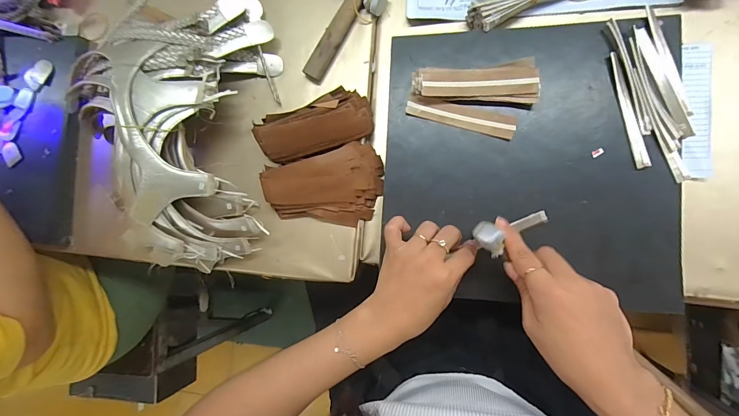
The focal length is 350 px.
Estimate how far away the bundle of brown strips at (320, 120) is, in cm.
41.9
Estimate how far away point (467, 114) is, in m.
0.393
